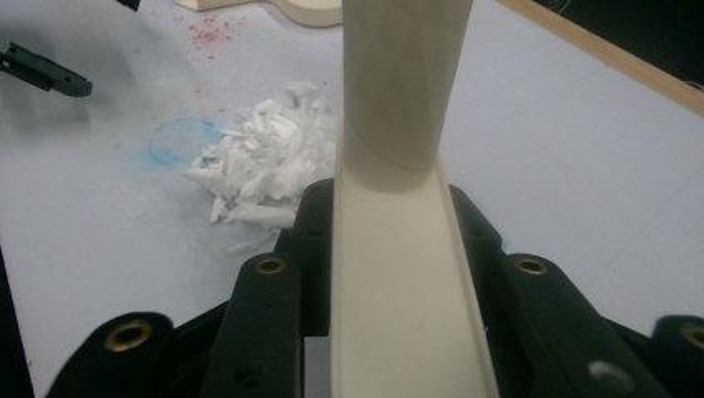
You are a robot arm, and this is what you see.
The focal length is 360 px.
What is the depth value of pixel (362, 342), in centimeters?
Approximately 7 centimeters
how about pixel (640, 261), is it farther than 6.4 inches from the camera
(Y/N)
Y
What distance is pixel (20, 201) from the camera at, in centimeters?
Approximately 20 centimeters
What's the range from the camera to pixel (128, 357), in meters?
Approximately 0.05 meters
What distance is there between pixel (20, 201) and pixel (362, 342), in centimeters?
Approximately 23 centimeters
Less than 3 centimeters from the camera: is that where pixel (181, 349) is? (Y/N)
N
